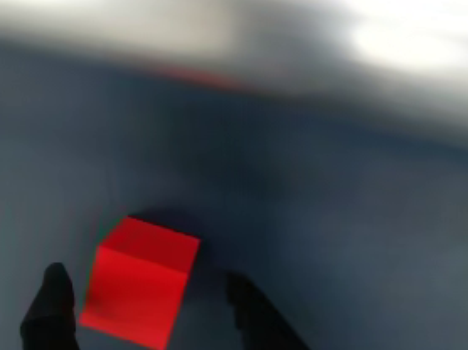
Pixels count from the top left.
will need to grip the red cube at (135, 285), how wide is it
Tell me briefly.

To fit around the red cube at (135, 285), the fingers should spread 3 cm.

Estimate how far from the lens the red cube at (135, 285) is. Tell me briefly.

From where the picture was taken, the red cube at (135, 285) is about 13 cm away.

